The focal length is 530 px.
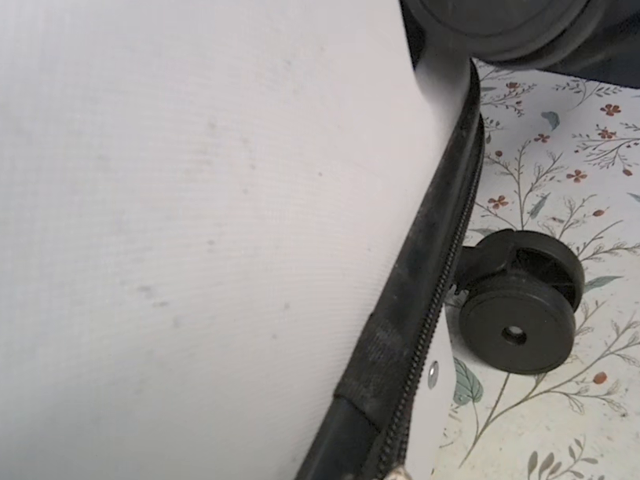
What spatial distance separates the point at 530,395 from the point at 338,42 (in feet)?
0.64

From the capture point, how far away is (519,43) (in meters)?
0.16

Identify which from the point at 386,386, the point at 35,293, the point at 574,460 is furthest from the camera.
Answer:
the point at 574,460

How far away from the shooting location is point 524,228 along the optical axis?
0.34 m

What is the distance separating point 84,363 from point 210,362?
0.065 ft

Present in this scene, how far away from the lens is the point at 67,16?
0.07 metres

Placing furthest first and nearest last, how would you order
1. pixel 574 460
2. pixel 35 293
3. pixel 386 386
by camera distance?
pixel 574 460 > pixel 386 386 > pixel 35 293

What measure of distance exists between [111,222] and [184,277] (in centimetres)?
1.2

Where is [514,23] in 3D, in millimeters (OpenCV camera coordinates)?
(58, -59, 156)

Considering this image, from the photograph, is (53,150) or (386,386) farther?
(386,386)

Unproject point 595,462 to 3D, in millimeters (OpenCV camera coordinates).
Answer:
(125, 94, 210)

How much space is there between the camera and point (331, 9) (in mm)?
121

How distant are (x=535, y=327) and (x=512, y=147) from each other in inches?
8.22

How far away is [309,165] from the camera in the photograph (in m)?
0.11

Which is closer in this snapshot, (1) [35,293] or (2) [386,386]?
(1) [35,293]

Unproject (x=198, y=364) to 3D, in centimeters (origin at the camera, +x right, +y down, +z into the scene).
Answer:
(-1.7, 1.8, 8.4)

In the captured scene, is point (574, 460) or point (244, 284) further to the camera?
point (574, 460)

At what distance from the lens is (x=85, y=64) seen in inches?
2.92

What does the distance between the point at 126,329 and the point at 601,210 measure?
33.5 centimetres

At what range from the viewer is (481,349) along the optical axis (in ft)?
0.83

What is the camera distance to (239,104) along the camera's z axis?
0.306 feet

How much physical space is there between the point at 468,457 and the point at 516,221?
0.17 meters

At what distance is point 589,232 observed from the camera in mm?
319
